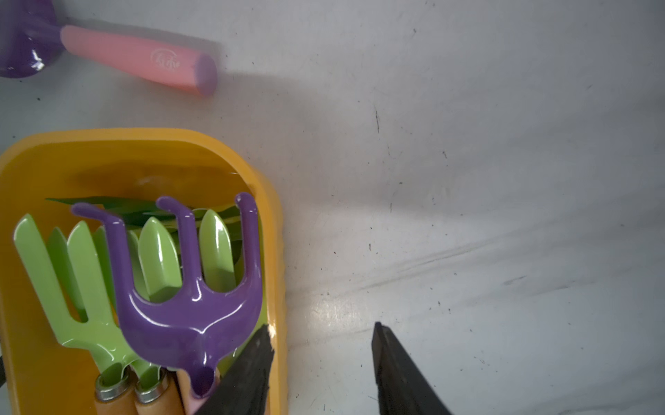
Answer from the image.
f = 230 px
1. For this image, determine the depth of the rake located at (186, 316).
about 11.0 centimetres
2. Exercise: find the lateral displacement from the fingertips to the rake located at (186, 316).
6.6 centimetres left
